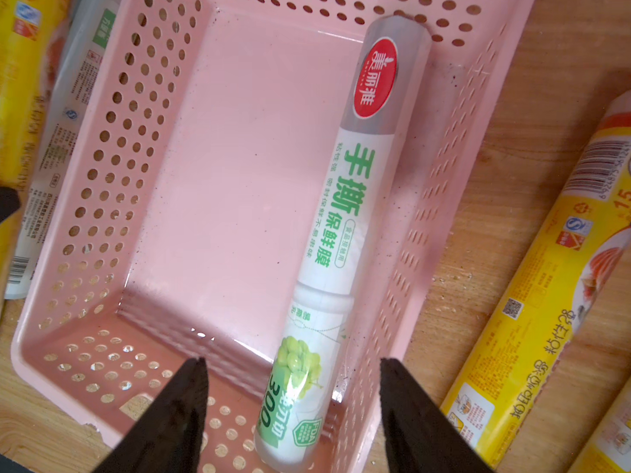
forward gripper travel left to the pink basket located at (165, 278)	0.16 m
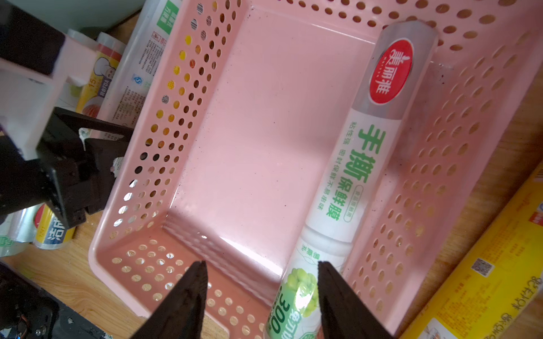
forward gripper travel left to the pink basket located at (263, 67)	0.20 m
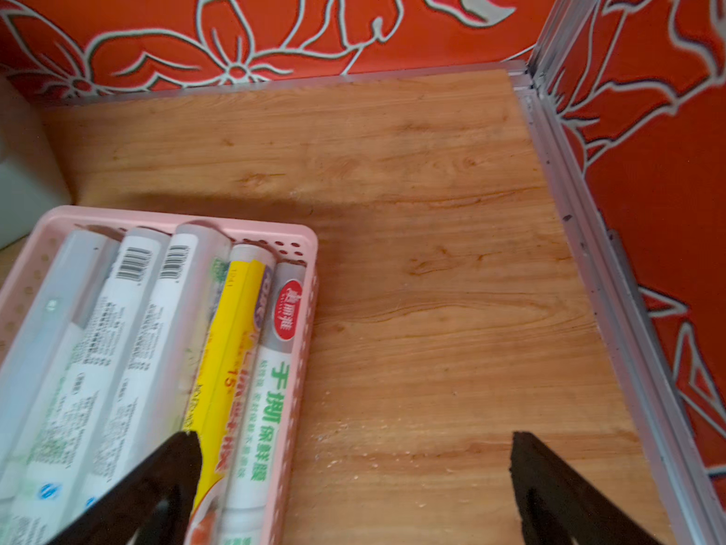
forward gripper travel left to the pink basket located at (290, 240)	0.20 m
